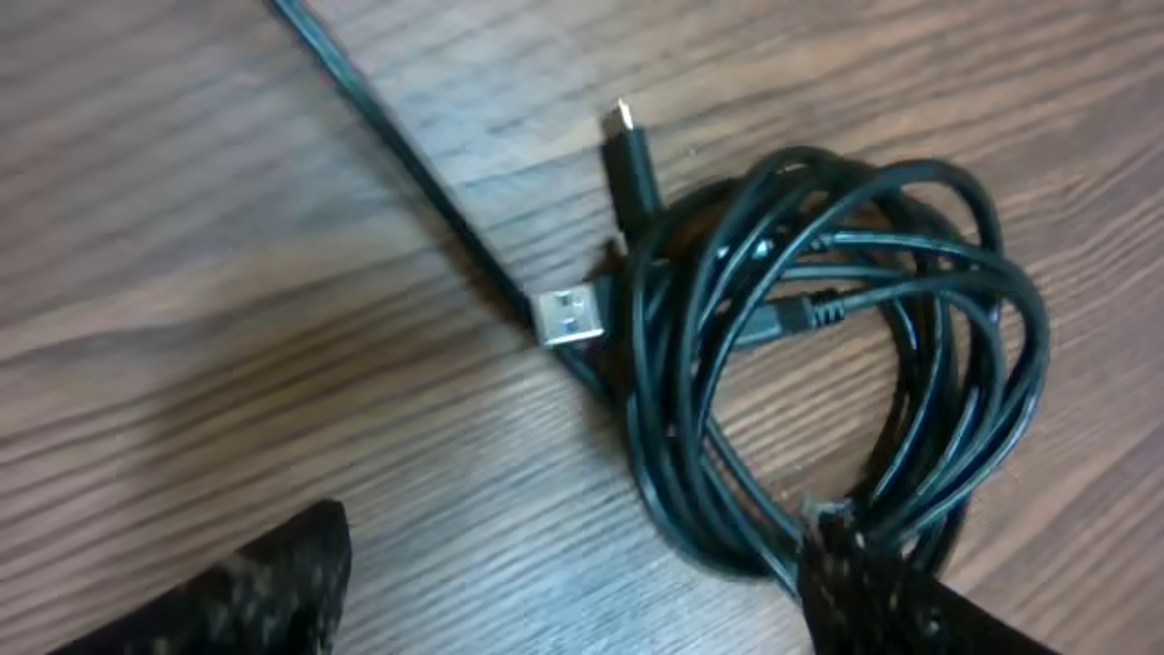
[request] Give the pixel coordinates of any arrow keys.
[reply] Not in this picture.
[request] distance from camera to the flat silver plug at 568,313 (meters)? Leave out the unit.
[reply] 0.132
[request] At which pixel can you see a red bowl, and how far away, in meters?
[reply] Not in frame.
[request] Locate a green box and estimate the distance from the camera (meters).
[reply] No green box visible.
